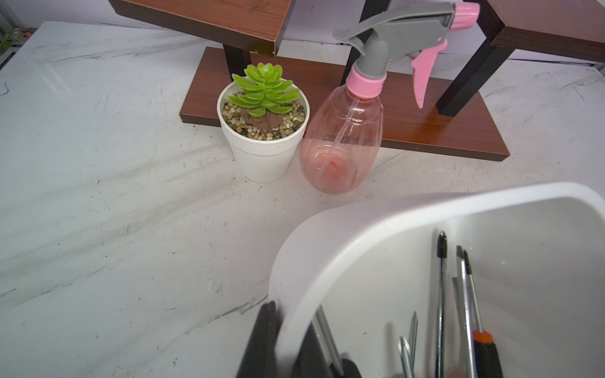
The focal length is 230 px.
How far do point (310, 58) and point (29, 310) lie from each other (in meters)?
0.484

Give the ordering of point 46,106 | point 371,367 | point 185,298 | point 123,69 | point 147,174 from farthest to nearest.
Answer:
point 123,69
point 46,106
point 147,174
point 185,298
point 371,367

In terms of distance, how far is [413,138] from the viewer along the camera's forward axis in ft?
1.167

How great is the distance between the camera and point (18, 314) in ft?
0.634

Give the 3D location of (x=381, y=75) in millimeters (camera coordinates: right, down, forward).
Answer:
(65, -88, 197)

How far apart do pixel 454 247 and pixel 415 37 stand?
0.508ft

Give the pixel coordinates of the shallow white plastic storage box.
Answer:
(429, 203)

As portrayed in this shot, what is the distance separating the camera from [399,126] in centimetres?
36.2

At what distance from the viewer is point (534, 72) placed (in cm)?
52.6

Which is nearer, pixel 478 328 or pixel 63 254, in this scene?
pixel 478 328

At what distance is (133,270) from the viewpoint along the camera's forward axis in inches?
8.82

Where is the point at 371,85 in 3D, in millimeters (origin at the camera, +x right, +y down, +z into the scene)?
(57, -82, 201)

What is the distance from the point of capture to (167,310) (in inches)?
8.40

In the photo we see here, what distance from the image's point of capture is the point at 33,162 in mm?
261

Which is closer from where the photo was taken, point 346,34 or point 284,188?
point 346,34

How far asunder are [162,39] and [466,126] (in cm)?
53.6

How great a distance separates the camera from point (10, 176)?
25.0cm

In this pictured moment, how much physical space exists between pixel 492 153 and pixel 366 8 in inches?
10.74
